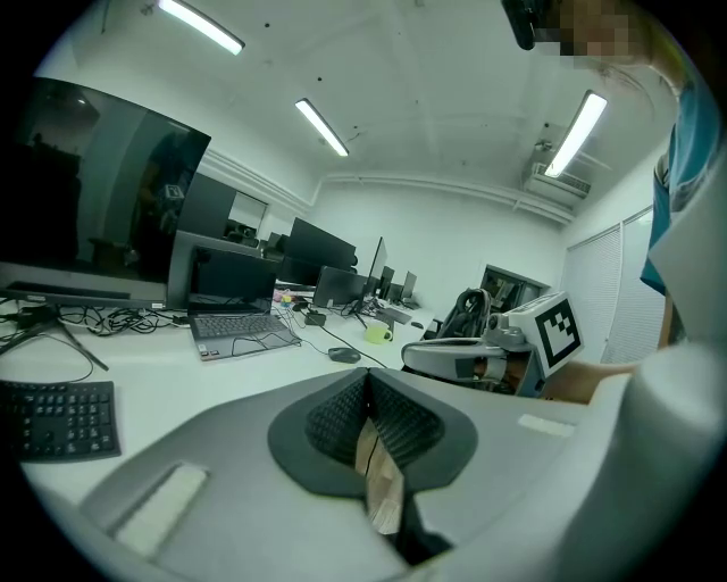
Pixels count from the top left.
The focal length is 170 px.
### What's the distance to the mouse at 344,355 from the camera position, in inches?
The distance between the lens and the mouse at 344,355 is 20.7 in.

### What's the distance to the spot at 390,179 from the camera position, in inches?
The distance between the lens and the spot at 390,179 is 111.8 in.

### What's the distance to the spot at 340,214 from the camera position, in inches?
The distance between the lens and the spot at 340,214 is 131.2 in.

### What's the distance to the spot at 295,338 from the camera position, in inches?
The distance between the lens and the spot at 295,338 is 21.5 in.

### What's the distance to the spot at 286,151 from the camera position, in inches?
The distance between the lens and the spot at 286,151 is 100.1 in.

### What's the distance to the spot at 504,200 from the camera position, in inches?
The distance between the lens and the spot at 504,200 is 82.0 in.

